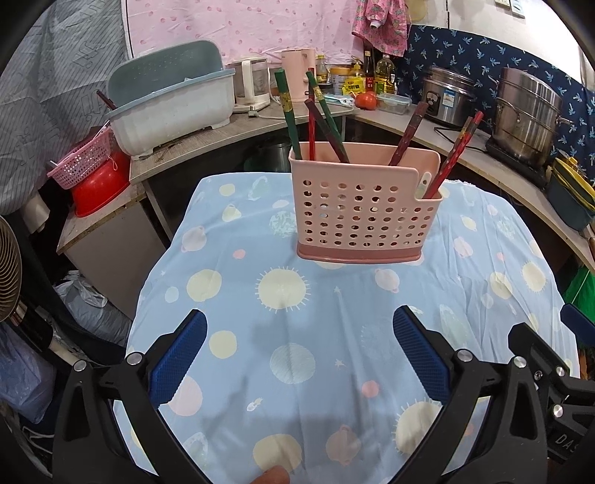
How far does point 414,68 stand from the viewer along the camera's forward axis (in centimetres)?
89.7

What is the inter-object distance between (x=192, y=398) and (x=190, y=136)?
684 mm

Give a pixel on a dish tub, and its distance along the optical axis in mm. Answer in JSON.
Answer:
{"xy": [170, 101], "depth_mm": 464}

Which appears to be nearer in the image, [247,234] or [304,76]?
[247,234]

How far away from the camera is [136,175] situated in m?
0.447

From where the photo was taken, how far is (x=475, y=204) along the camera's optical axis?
0.372m

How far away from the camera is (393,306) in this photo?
0.846ft

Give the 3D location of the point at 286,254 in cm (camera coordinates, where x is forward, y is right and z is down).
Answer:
(32.8, -1.7, 1.8)

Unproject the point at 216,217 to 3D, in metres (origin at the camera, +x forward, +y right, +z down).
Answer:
(0.384, -0.144, -0.043)

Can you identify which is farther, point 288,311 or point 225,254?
point 225,254

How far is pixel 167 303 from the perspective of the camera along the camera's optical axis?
269 millimetres

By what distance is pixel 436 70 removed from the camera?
0.621 m

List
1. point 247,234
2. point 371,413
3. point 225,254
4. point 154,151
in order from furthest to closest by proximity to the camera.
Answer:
point 154,151
point 247,234
point 225,254
point 371,413

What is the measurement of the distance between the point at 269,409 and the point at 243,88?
93.1 cm

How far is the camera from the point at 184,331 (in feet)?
0.275

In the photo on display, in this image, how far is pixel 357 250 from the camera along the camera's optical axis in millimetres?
299

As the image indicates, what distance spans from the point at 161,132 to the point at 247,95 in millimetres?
353

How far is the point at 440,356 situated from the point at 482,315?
26.1 cm
